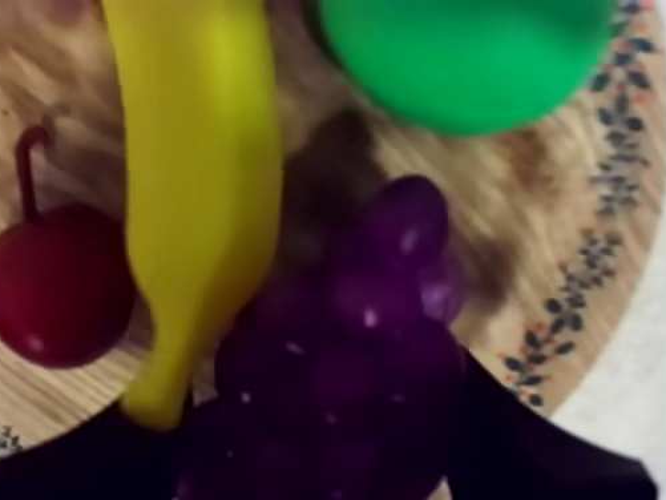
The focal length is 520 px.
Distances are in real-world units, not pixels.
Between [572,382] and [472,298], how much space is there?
2.15 inches

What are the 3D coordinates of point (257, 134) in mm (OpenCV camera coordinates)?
(-16, -24, 104)

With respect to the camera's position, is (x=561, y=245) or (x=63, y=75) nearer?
(x=63, y=75)

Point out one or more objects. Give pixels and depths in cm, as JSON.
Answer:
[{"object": "green pear", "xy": [465, 60], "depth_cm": 9.5}, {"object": "small red fruit", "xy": [53, 286], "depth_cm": 11.0}, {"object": "banana", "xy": [201, 186], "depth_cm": 10.2}]

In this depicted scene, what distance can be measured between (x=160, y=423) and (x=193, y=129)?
0.059 meters

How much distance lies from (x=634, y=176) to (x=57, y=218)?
0.552ft

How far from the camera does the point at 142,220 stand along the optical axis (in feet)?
0.355

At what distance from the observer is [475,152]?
144 millimetres

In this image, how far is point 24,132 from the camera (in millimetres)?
135

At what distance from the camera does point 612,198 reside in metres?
0.145

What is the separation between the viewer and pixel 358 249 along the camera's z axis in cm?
11.0

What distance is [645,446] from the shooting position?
0.207 m

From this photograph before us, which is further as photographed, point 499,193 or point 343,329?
point 499,193

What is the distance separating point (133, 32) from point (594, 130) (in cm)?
12.8

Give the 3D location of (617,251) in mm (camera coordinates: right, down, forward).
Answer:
(94, 1, 152)

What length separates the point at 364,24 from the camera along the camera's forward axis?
0.307 ft

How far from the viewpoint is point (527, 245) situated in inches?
6.04

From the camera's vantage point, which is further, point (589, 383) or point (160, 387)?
point (589, 383)
